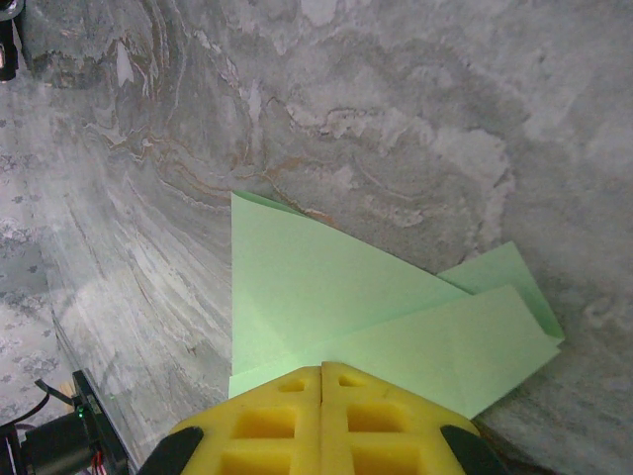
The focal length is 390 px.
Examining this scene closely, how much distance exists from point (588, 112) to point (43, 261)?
769 mm

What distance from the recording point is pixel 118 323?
274 mm

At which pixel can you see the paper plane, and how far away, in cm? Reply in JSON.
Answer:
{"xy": [326, 287], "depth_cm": 8.9}

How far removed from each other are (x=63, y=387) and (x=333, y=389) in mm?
766

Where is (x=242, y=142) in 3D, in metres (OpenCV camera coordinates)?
(-0.021, -0.027, 0.107)

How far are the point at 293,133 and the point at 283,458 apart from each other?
66 mm

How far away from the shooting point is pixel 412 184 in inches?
2.69

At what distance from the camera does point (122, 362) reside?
29.1 centimetres

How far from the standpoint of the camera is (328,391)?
7.6 cm

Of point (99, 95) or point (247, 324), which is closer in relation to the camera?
point (247, 324)

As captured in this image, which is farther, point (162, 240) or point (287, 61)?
point (162, 240)

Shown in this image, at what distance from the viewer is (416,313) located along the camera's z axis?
0.235 ft

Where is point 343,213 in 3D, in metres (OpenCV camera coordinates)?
(0.005, -0.005, 0.082)

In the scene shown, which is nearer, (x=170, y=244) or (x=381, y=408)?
(x=381, y=408)

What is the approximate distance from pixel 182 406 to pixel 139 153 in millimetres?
126

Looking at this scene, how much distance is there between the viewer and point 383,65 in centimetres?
6.8

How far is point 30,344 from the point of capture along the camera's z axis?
2.092 feet

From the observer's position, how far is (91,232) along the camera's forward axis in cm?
28.6
